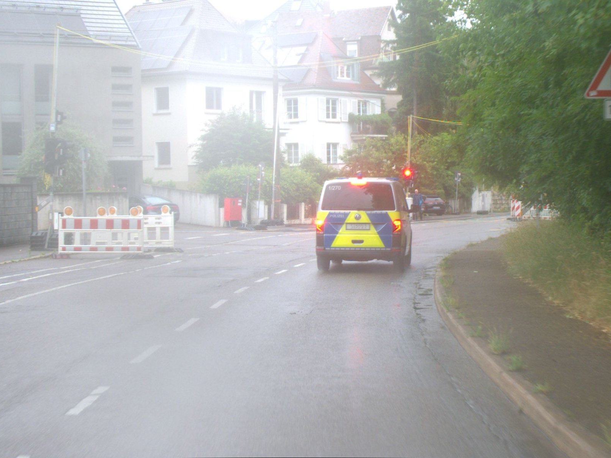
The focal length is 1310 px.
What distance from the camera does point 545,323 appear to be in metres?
15.1

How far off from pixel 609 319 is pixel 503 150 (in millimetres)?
3496

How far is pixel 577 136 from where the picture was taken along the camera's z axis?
16.8 meters

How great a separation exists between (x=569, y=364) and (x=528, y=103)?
810 centimetres

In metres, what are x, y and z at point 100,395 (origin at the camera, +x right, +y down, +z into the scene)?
(-1.62, 1.30, 10.30)

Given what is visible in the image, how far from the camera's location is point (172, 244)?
36.7 metres

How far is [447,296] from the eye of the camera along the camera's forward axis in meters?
19.9

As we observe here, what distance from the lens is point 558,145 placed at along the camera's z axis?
55.4 ft

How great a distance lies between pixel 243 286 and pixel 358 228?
4.65 meters

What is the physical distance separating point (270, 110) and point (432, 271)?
48907 millimetres

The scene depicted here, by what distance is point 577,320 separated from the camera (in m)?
15.5

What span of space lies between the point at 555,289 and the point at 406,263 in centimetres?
693

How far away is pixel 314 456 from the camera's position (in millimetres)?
7854

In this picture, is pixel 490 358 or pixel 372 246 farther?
pixel 372 246

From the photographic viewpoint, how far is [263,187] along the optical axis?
5853cm

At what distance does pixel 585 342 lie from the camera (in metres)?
13.1

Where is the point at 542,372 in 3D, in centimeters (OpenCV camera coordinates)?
(197, 119, 1091)

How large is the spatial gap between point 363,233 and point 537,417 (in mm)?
17386

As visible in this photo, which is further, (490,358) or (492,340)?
(492,340)

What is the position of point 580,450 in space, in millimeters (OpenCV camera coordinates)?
(1615, 1294, 7705)

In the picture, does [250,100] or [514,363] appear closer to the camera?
[514,363]

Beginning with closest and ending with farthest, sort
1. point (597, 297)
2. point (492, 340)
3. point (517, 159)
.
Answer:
point (492, 340) < point (597, 297) < point (517, 159)

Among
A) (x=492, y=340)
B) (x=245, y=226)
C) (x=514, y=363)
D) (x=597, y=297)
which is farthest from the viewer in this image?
(x=245, y=226)
